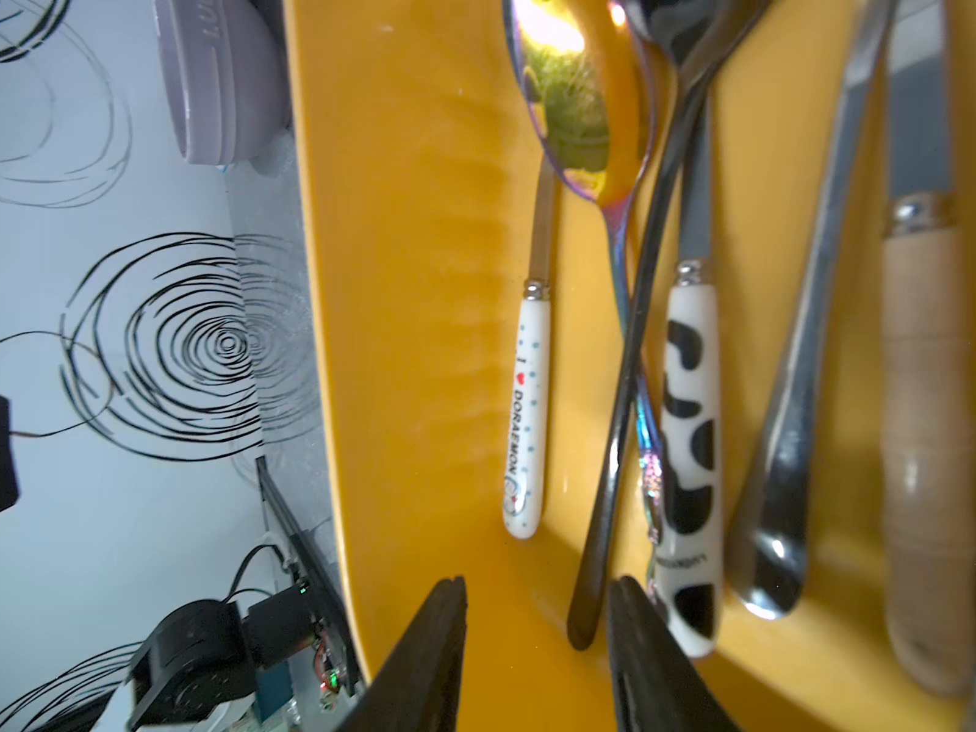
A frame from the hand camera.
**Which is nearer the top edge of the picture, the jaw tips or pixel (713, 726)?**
the jaw tips

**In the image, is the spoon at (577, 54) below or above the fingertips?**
above

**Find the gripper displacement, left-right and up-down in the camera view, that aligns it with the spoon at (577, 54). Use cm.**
right: 0.8, then up: 10.4

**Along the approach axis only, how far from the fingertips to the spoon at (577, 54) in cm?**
4.2

